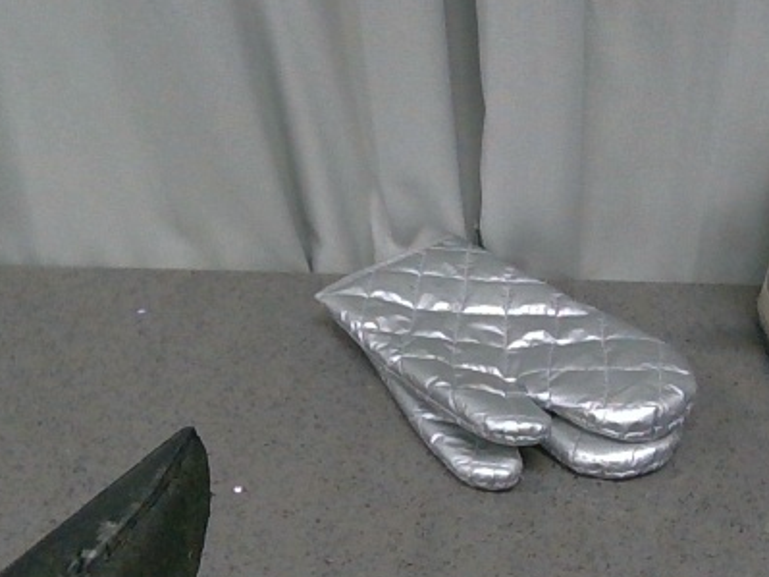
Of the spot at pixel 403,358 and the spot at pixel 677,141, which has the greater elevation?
the spot at pixel 677,141

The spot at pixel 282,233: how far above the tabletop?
around 41mm

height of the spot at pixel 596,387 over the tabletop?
around 44mm

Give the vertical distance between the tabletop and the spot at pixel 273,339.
around 0mm

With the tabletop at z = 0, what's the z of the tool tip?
around 283mm

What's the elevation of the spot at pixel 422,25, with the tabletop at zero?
around 223mm

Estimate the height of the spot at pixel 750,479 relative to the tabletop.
around 0mm

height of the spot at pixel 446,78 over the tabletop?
around 182mm

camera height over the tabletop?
around 353mm

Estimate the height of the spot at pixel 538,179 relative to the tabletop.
around 104mm

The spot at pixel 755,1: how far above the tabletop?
around 248mm

